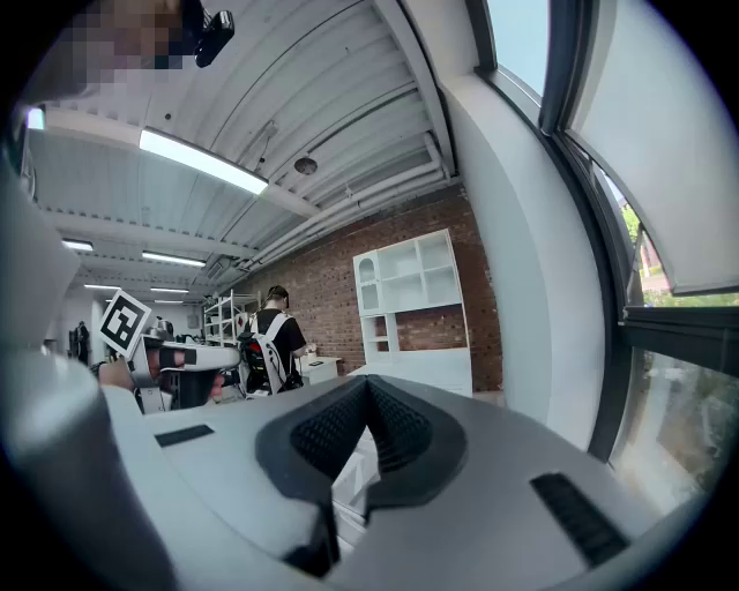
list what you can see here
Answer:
Gripper jaws, a black-and-white square marker, a person in a black top, a white cabinet with shelves, a brick wall, ceiling lights, pipes and a window.
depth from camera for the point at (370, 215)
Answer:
2.14 m
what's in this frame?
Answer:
A fisheye wrist-style view over a gripper's jaws into a workshop-like room with a brick wall, a white shelf unit, a person wearing a backpack-like rig, and a window on the right.
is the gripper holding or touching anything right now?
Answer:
There's something whitish visible in the gap between the black jaws, but I can't tell whether they're touching it.
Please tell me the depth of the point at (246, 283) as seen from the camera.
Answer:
3.75 m
